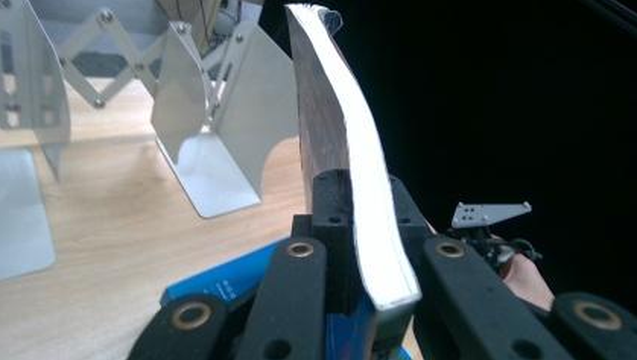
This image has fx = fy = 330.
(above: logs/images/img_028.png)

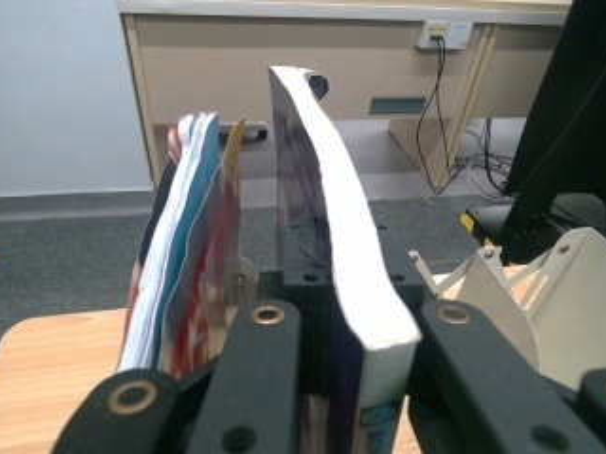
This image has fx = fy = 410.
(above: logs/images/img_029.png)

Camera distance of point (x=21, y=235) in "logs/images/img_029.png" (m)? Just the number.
1.430
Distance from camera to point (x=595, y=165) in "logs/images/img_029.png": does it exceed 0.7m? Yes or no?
Yes.
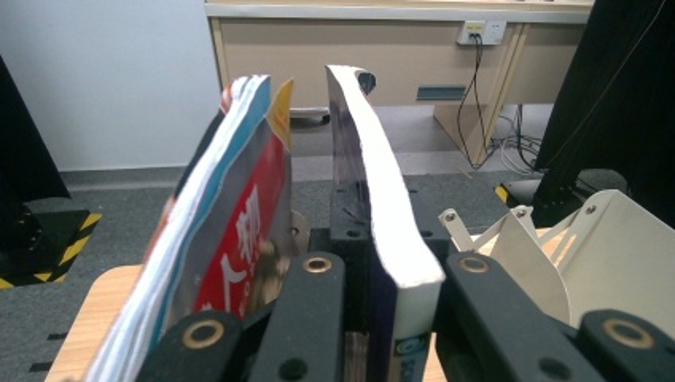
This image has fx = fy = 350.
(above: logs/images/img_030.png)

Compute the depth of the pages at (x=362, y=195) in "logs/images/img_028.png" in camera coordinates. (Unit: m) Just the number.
0.081
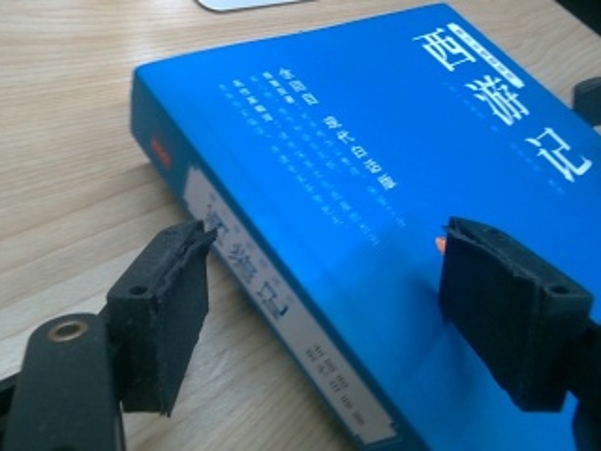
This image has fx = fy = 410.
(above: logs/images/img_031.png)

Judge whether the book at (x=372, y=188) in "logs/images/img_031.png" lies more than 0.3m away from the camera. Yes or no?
No.
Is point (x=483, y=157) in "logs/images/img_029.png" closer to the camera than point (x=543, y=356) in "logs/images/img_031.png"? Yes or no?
No.
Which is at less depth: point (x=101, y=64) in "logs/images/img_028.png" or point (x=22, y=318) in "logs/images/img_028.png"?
point (x=22, y=318) in "logs/images/img_028.png"
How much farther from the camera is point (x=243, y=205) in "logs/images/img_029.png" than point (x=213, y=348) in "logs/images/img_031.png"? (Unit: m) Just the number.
1.514
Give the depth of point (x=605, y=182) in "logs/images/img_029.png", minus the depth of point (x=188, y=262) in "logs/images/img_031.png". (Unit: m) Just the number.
1.410
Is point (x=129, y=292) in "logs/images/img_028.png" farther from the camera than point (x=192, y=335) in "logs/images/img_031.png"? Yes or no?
Yes.
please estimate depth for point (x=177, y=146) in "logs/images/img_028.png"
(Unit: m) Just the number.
0.365
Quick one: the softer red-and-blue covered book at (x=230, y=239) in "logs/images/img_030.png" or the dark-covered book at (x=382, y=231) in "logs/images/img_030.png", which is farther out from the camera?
softer red-and-blue covered book
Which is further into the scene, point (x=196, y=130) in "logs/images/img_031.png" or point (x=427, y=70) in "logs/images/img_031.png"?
point (x=427, y=70) in "logs/images/img_031.png"
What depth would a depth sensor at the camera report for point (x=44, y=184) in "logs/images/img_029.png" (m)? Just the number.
1.468
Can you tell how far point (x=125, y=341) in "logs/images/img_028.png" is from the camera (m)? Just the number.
0.265
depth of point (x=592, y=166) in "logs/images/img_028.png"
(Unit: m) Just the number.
0.782
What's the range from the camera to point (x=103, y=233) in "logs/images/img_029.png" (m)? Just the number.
1.466
